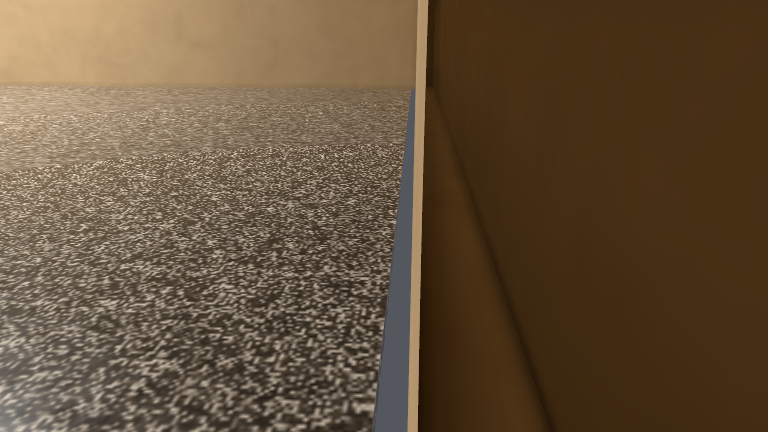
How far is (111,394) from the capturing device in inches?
28.33

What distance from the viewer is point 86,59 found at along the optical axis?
5441 mm

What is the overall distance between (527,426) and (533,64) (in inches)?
22.71

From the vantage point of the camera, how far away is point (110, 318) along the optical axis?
0.916m

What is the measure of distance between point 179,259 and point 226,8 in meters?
4.805

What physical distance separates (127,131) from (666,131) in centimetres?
303.1

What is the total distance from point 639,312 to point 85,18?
6484 millimetres

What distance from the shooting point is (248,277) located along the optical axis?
3.530 feet

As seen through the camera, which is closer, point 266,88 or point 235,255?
point 235,255

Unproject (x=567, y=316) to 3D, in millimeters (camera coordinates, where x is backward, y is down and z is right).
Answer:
(-596, 128, 234)

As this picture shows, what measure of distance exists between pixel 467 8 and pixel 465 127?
1.597 feet

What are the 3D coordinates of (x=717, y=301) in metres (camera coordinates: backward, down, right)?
(-0.306, 0.056, 0.218)

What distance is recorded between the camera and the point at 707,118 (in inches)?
12.63

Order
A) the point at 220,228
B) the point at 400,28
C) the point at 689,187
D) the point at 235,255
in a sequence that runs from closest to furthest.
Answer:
the point at 689,187, the point at 235,255, the point at 220,228, the point at 400,28

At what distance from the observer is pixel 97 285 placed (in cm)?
104.0

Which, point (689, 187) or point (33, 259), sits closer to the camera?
point (689, 187)

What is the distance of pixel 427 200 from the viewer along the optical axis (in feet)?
5.240

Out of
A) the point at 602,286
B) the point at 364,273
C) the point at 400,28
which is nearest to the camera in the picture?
the point at 602,286

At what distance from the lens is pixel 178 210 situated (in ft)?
4.919

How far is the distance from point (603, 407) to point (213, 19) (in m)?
5.692

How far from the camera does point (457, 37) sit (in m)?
2.312

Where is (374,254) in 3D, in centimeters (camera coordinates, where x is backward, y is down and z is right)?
(-119.3, 9.8, -2.4)

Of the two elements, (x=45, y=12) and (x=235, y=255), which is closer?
(x=235, y=255)
